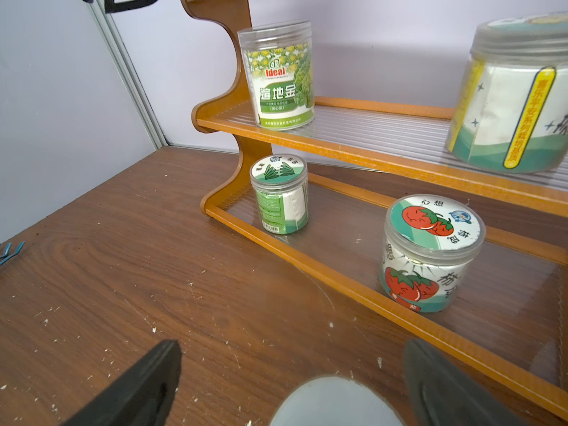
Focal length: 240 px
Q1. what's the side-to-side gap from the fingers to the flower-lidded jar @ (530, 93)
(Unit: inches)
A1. Right by 6.4 inches.

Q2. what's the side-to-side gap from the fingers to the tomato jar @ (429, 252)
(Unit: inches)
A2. Right by 5.1 inches.

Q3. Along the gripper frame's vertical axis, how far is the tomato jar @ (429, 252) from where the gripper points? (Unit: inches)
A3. Down by 1.3 inches.

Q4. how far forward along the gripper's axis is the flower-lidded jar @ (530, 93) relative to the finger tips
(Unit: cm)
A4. 11.4 centimetres.

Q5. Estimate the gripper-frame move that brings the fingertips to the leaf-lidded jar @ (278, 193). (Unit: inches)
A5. Left by 0.2 inches; down by 1.2 inches; forward by 9.5 inches.

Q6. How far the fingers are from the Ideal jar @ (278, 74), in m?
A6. 0.261 metres.

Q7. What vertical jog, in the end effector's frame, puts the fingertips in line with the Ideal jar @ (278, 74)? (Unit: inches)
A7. Up by 4.0 inches.

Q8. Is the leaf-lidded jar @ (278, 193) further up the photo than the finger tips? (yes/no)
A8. Yes.

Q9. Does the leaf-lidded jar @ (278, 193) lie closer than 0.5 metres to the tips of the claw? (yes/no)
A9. Yes.

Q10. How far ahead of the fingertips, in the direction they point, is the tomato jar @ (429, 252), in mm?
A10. 114 millimetres.

